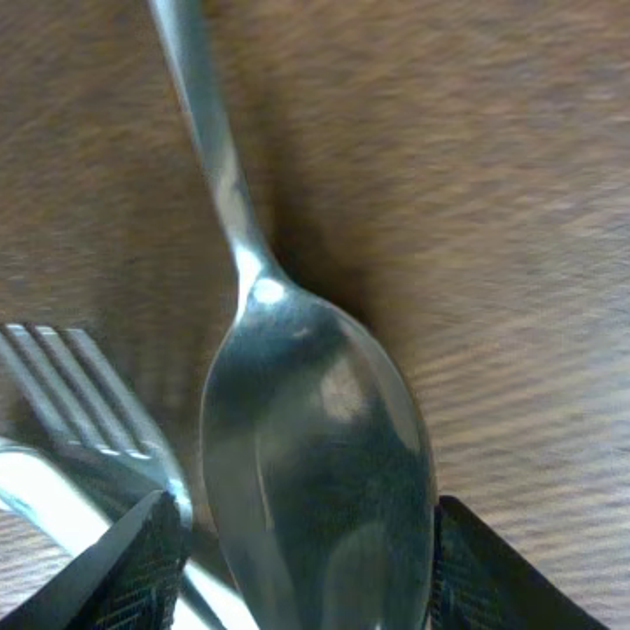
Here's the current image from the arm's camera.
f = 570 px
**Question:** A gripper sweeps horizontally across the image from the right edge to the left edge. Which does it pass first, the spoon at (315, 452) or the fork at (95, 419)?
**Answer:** the spoon

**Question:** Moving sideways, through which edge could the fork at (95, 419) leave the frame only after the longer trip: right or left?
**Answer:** right

